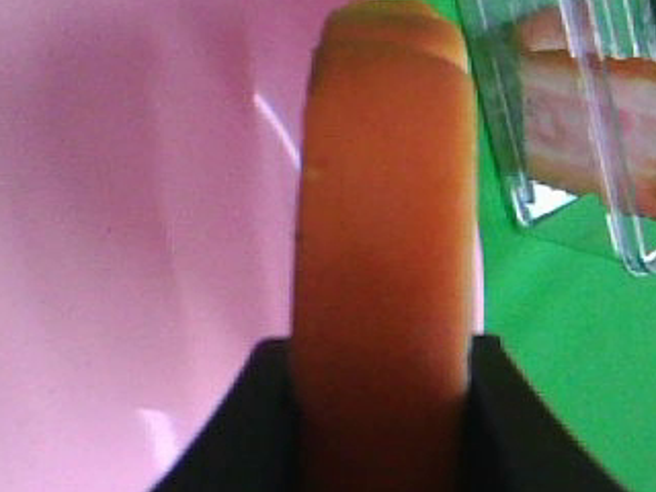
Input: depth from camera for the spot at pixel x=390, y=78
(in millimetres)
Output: 100 millimetres, roughly.
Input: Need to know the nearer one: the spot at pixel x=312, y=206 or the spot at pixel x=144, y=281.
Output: The spot at pixel x=312, y=206 is in front.
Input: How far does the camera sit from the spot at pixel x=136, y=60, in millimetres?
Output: 219 millimetres, roughly.
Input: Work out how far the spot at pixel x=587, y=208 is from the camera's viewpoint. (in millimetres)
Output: Depth: 292 millimetres.
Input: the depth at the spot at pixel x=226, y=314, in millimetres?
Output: Depth: 240 millimetres.
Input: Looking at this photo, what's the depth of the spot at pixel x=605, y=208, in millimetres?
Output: The spot at pixel x=605, y=208 sits about 278 millimetres away.
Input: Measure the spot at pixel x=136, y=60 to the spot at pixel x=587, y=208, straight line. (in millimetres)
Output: About 141 millimetres apart.
